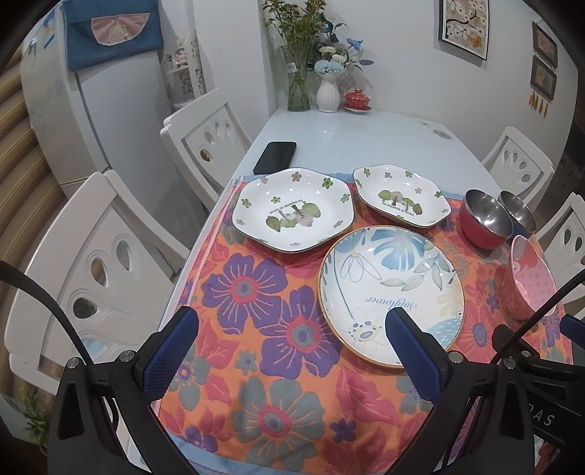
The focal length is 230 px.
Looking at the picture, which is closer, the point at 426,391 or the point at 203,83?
the point at 426,391

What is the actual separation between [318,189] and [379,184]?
0.13 m

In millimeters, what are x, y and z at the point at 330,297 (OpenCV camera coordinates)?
(47, 63, 257)

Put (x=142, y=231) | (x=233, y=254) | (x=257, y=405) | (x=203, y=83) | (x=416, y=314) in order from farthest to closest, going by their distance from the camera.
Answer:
(x=203, y=83)
(x=142, y=231)
(x=233, y=254)
(x=416, y=314)
(x=257, y=405)

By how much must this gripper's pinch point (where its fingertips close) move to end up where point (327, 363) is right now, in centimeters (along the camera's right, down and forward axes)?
(4.1, 9.8, 9.1)

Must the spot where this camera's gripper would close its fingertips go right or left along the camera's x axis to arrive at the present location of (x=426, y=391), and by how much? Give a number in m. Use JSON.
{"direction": "right", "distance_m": 0.052}

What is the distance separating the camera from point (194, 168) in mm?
461

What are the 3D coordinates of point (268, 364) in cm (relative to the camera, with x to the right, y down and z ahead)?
(-2.4, 13.4, 22.3)

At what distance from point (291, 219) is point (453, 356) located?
0.32 metres

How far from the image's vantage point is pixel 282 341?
0.24 metres

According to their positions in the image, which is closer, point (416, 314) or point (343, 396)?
point (343, 396)

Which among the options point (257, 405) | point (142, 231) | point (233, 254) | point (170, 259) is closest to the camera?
point (257, 405)

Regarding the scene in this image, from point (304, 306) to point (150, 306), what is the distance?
0.922 feet

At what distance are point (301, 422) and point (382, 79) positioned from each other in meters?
1.09

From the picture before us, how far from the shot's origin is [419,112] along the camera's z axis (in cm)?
77.1

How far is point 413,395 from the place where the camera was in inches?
7.18

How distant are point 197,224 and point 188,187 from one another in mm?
269

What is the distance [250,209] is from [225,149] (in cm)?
34.5

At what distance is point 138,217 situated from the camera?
1.122ft

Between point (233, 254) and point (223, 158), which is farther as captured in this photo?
point (223, 158)

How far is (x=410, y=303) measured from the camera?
0.830ft

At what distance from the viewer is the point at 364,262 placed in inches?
11.76

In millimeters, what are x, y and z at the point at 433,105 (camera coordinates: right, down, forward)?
(649, -631, 721)

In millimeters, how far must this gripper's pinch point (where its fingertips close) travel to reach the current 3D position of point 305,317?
140

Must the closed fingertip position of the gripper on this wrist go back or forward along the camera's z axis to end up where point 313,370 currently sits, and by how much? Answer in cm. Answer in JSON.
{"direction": "forward", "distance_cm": 8.7}

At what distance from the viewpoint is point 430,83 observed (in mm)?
645

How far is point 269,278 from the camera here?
298mm
